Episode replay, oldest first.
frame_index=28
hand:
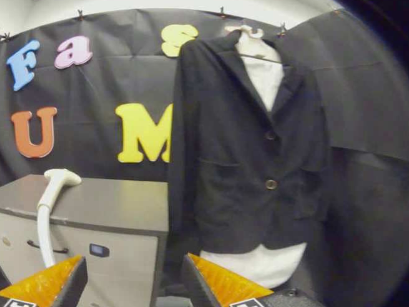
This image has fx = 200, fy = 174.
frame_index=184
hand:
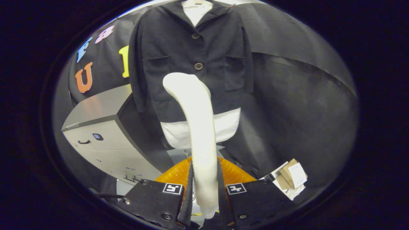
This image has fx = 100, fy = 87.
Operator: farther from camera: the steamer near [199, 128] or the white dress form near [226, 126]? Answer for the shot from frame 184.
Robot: white dress form
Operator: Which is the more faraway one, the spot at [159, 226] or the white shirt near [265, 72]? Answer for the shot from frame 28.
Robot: white shirt near [265, 72]
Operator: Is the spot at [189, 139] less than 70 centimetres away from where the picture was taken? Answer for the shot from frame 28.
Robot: yes
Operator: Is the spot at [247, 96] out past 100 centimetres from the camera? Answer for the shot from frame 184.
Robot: no
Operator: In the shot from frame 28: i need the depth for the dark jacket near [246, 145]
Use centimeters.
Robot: 45.8
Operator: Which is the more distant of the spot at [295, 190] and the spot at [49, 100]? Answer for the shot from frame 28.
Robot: spot at [49, 100]
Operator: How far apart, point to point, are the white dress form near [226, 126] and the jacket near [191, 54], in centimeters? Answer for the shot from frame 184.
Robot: 34.3
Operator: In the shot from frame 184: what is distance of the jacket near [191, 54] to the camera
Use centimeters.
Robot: 25.3
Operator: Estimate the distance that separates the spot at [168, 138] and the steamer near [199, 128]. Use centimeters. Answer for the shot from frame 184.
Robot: 34.2
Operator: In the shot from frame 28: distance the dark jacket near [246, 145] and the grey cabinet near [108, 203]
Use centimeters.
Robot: 35.3
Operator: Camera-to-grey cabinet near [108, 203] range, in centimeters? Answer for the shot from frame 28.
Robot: 40.8
